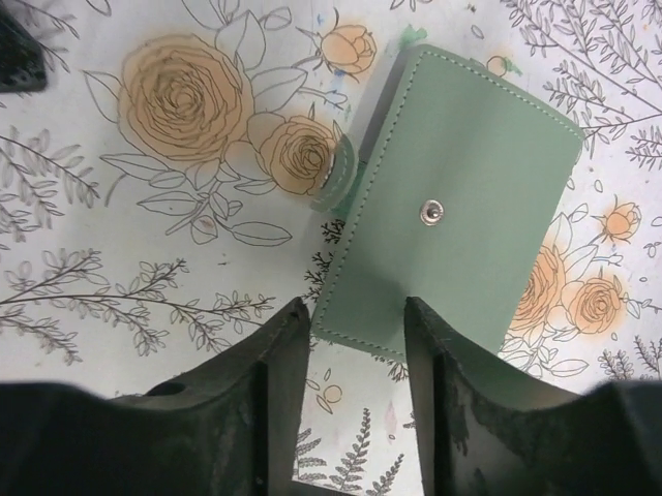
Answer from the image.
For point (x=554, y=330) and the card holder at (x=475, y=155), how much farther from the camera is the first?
3.9 cm more distance.
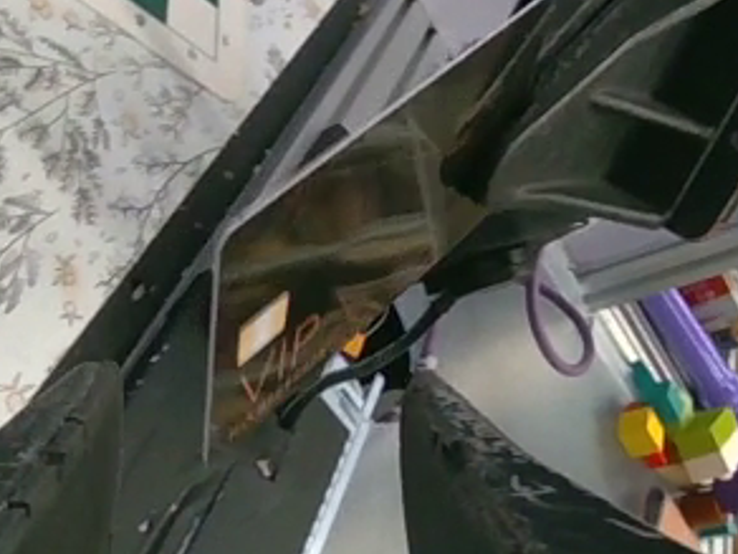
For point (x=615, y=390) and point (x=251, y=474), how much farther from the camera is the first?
40.7 cm more distance.
